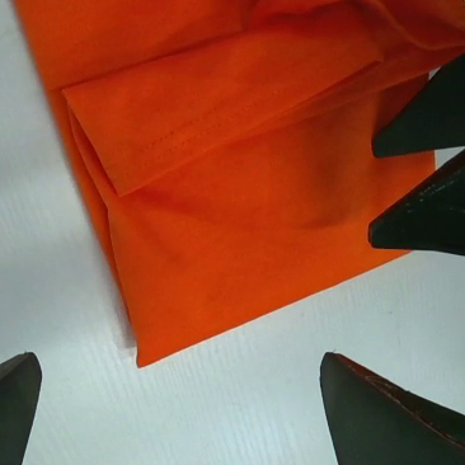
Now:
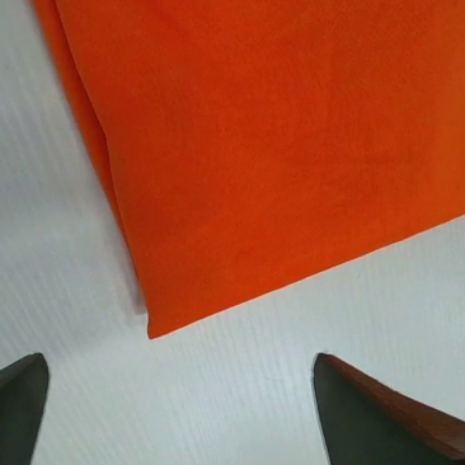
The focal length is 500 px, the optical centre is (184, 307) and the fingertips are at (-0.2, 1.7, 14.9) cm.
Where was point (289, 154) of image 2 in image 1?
[242, 223]
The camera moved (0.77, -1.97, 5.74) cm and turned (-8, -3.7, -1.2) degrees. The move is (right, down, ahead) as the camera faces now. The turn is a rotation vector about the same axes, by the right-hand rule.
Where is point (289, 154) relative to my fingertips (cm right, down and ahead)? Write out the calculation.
In image 1: (242, 223)
Lens distortion: small
With the camera's turn undone = (242, 223) rotated by (8, 3.7, 1.2) degrees = (280, 149)
Shift in x = 280 - 289 = -9 px, too small to triangulate
Depth ≈ 19.7 cm
Right of the camera = (x - centre x) · depth / focal length = (289 - 184) · 19.7 / 500 = 4.1 cm
Down from the camera = (y - centre y) · depth / focal length = (154 - 307) · 19.7 / 500 = -6.0 cm
Offset = (right, down, depth) - fingertips = (4.1, -6.0, 19.7) - (-0.2, 1.7, 14.9) = (4.3, -7.7, 4.8) cm
Is that point where the fingertips would close? no
